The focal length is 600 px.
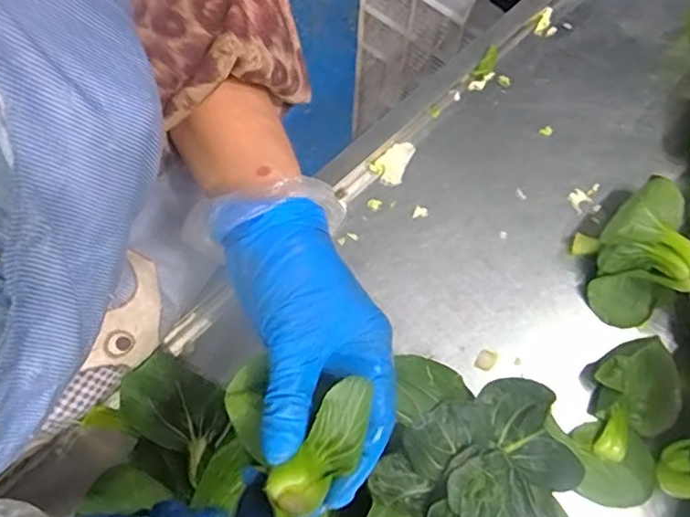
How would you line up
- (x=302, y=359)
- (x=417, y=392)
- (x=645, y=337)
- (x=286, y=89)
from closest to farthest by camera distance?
(x=302, y=359), (x=286, y=89), (x=417, y=392), (x=645, y=337)

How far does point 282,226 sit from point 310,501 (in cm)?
11.7

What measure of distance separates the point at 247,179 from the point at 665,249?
302 mm

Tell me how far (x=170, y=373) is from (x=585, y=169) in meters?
0.357

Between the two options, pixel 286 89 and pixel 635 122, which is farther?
pixel 635 122

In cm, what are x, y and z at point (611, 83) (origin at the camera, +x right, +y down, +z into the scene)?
(23.4, -15.3, 51.7)

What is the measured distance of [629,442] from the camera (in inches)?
16.14

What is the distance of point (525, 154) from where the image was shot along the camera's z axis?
489 mm

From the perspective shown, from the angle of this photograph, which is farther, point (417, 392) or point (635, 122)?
point (635, 122)

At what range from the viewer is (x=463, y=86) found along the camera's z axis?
50.8 centimetres

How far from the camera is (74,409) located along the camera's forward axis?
0.333 meters

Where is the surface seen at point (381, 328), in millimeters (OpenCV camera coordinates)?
(18, 33, 285)

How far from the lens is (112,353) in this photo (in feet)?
1.098

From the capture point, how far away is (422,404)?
34.5cm

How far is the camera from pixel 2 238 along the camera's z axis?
192 millimetres

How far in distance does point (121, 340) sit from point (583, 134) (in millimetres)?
394

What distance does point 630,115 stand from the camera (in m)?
0.508

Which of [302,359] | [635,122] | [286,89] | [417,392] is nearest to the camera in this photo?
[302,359]

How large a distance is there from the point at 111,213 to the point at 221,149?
85 mm

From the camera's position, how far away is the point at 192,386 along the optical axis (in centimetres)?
38.9

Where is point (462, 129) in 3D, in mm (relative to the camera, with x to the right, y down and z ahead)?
(98, -108, 496)

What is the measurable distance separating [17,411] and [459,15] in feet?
2.796
